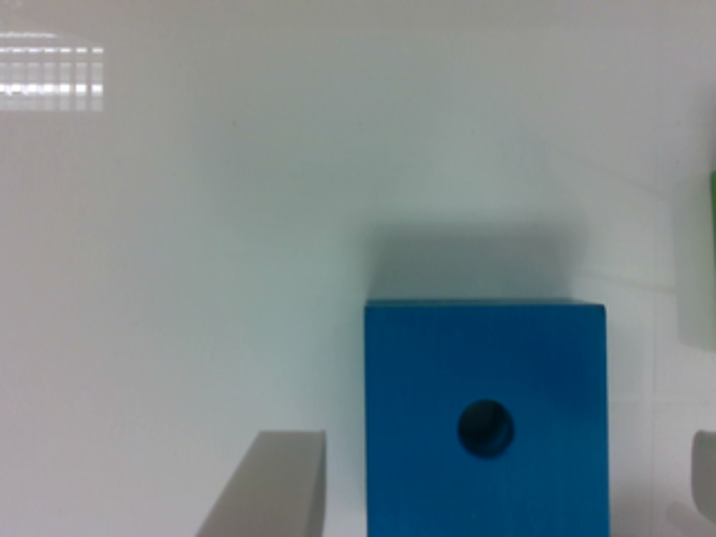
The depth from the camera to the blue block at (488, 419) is 21.7 cm.
